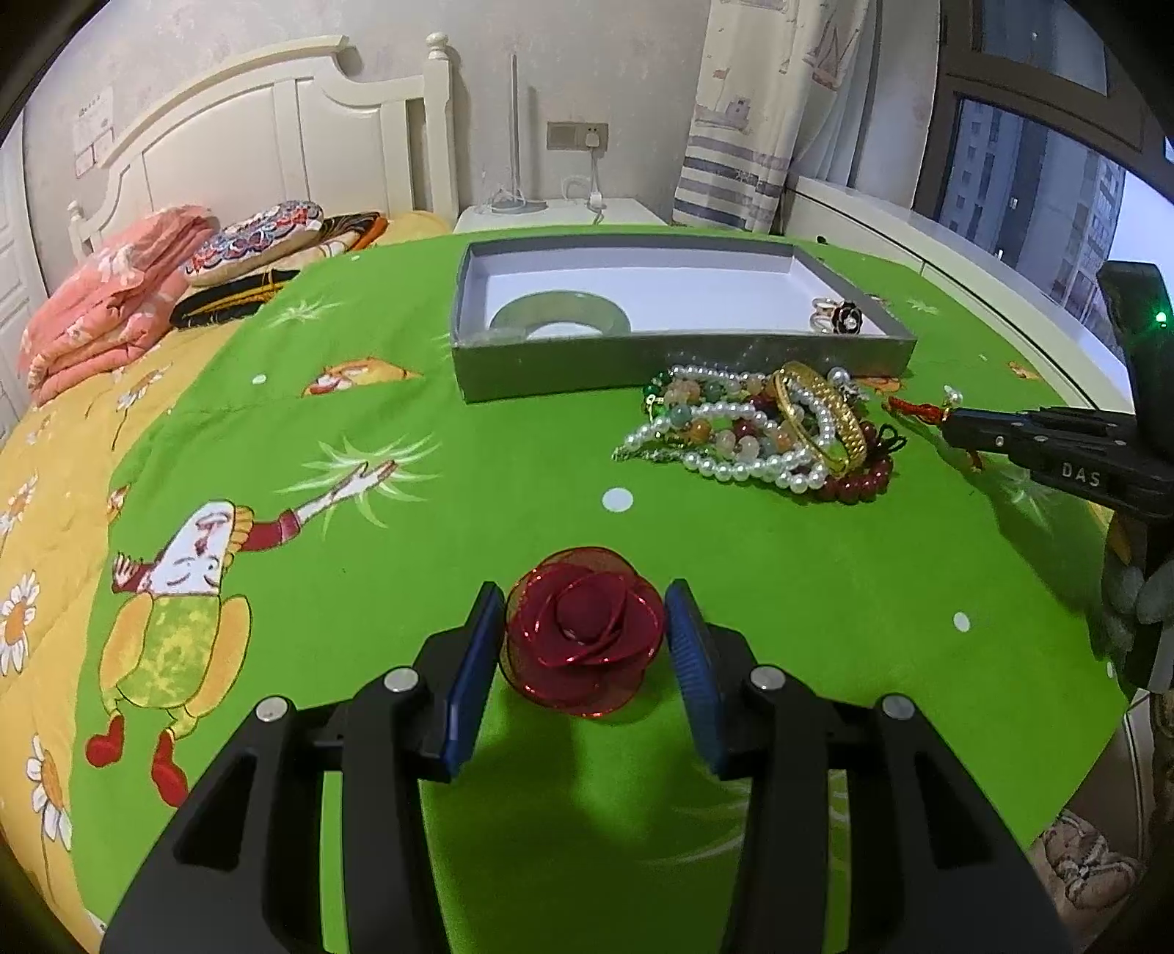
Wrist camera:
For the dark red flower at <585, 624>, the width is 40 mm.
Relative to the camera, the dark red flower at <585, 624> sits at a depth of 105 mm.
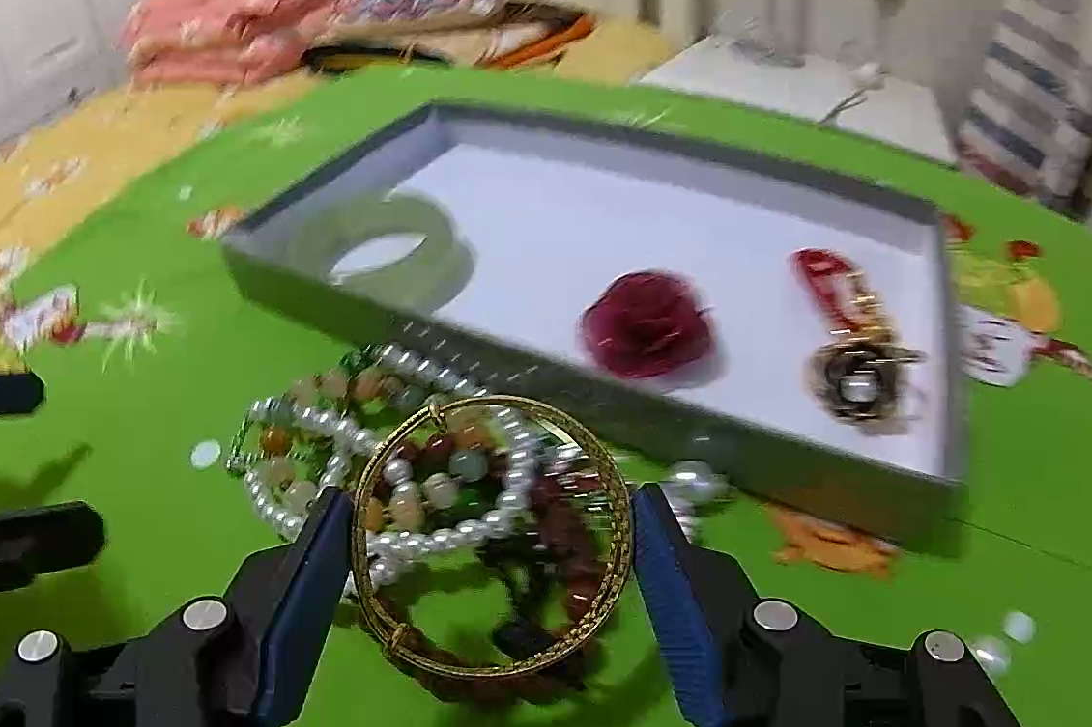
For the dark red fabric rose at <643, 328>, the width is 41 mm.
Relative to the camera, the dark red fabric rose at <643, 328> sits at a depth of 194 mm.
